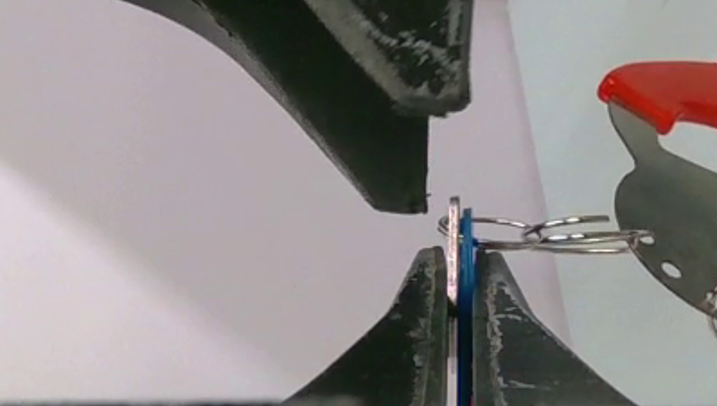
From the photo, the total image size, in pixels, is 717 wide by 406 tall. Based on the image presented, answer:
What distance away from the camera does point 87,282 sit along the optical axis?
75.8 cm

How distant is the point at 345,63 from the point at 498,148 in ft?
2.335

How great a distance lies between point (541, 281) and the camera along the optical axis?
2.704 feet

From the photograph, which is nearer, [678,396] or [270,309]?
[678,396]

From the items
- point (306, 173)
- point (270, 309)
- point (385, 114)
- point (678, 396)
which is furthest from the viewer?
point (306, 173)

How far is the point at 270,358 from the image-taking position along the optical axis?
75.5 cm

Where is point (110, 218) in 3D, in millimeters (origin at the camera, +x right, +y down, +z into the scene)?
(-234, 14, 788)

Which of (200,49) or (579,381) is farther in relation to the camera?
(200,49)

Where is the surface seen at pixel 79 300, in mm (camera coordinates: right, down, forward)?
(-249, 88, 752)

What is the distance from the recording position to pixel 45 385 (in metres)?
0.718

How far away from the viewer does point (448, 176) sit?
864 millimetres

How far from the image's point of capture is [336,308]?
0.784 metres

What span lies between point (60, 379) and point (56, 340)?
0.116ft

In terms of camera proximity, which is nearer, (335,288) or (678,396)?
(678,396)

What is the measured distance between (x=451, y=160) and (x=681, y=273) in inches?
29.02

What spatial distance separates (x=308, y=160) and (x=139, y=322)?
0.233 metres

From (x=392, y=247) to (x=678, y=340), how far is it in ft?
1.035

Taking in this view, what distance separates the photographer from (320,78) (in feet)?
0.641

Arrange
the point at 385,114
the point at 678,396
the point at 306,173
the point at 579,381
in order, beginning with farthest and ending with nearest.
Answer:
the point at 306,173, the point at 678,396, the point at 385,114, the point at 579,381

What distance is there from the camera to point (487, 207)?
33.62 inches

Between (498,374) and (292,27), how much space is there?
137 millimetres

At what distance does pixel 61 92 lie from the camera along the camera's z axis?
835mm

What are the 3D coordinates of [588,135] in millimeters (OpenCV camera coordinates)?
(233, -68, 756)
